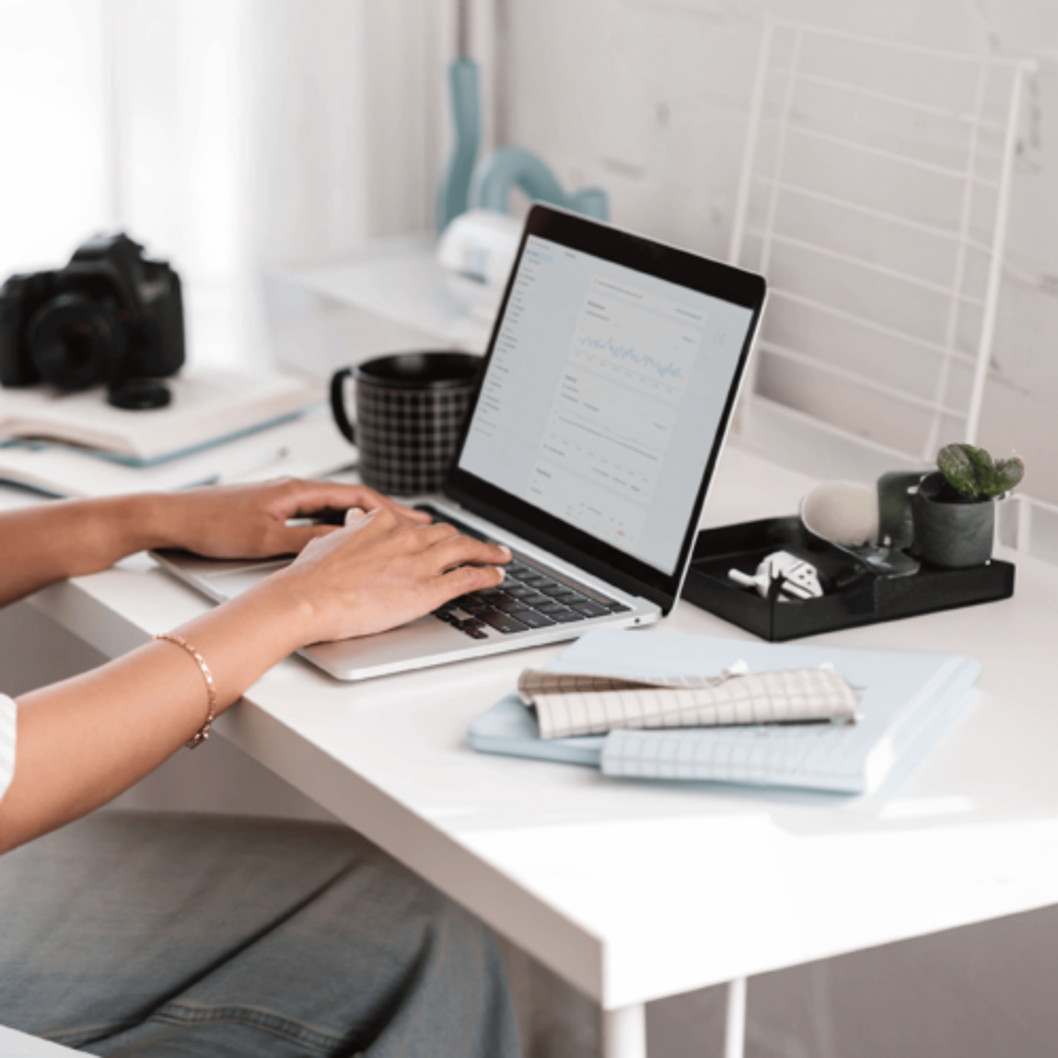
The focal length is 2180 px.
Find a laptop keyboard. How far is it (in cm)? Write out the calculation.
Location: (523, 599)
Endpoints: (434, 610), (629, 608)
Size in pixels = √((629 − 434)² + (610 − 608)²) = 195 px
Physical size ≈ 11.7 cm
Depth = focal length × physical size / size in pixels = 2180 × 11.7 / 195 = 130.8 cm
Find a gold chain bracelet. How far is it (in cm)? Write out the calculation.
Location: (208, 686)
Endpoints: (178, 635), (208, 737)
Size in pixels = √((208 − 178)² + (737 − 635)²) = 106 px
Physical size ≈ 5.8 cm
Depth = focal length × physical size / size in pixels = 2180 × 5.8 / 106 = 119.3 cm
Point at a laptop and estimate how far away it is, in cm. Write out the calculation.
Location: (570, 447)
Endpoints: (375, 676), (714, 261)
Size in pixels = √((714 − 375)² + (676 − 261)²) = 536 px
Physical size ≈ 33.3 cm
Depth = focal length × physical size / size in pixels = 2180 × 33.3 / 536 = 135.4 cm
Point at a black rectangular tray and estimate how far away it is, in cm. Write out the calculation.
Location: (836, 572)
Endpoints: (688, 576), (1010, 593)
Size in pixels = √((1010 − 688)² + (593 − 576)²) = 322 px
Physical size ≈ 19.3 cm
Depth = focal length × physical size / size in pixels = 2180 × 19.3 / 322 = 130.7 cm
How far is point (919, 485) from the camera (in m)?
1.339
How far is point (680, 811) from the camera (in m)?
1.085
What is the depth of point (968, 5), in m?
1.733
